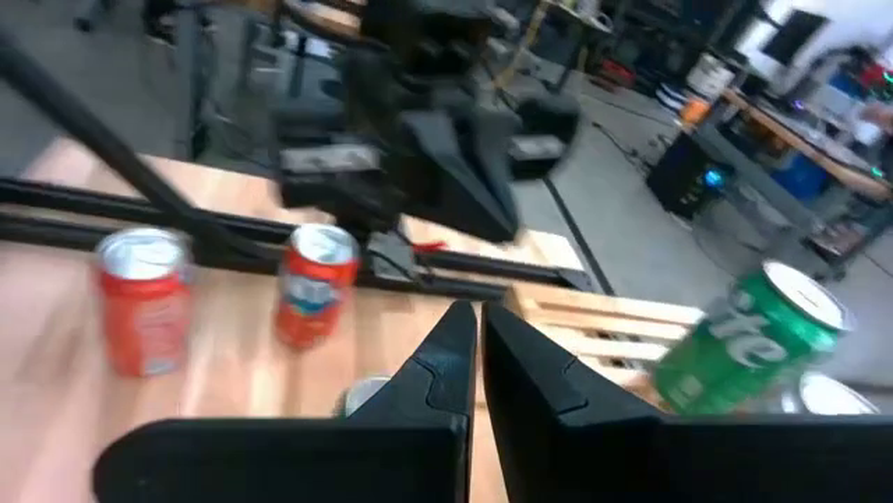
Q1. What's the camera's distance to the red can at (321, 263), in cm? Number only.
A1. 39.6

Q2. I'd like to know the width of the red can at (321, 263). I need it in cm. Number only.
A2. 5.9

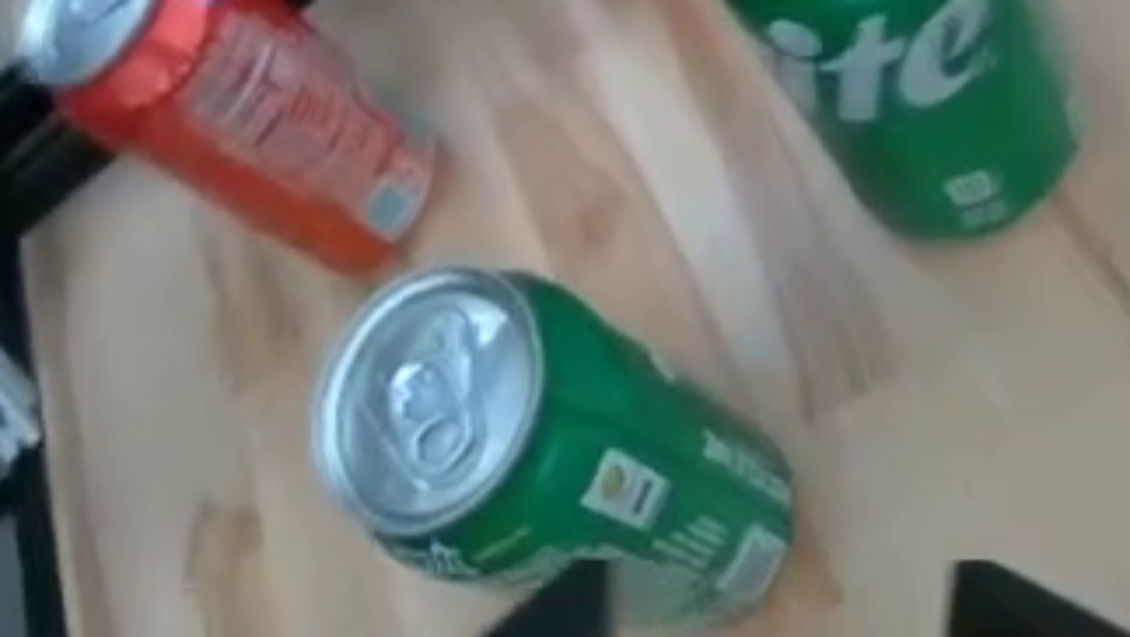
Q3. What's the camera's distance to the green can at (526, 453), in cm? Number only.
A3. 20.7

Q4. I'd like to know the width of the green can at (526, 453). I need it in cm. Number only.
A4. 5.7

